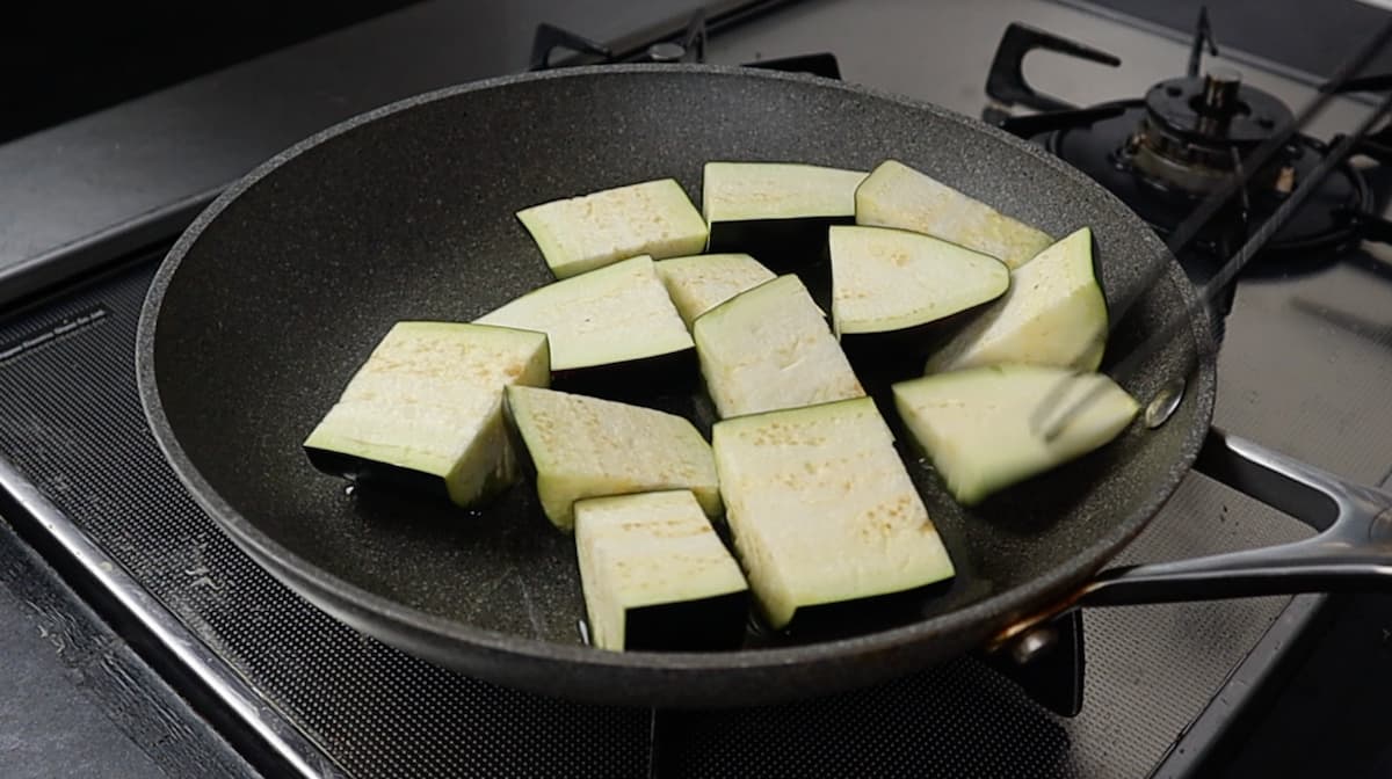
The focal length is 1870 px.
(1) farther from camera: point x=233, y=596 or the pan rim?
(A) the pan rim
(B) point x=233, y=596
Solution: B
(2) Please report the distance between the lens and point x=1026, y=503.
(A) 59 centimetres
(B) 107 centimetres
Solution: A
(3) What is the depth value of point x=691, y=212?
(A) 68 centimetres
(B) 34 centimetres
Solution: A
(4) Point x=1097, y=343 is how far from the camera?
(A) 29 centimetres
(B) 42 centimetres
(C) 60 centimetres
Solution: C
(5) How far does point x=1026, y=503 sit from the pan rim located at x=594, y=656?
(A) 38 centimetres
(B) 18 centimetres
Solution: B
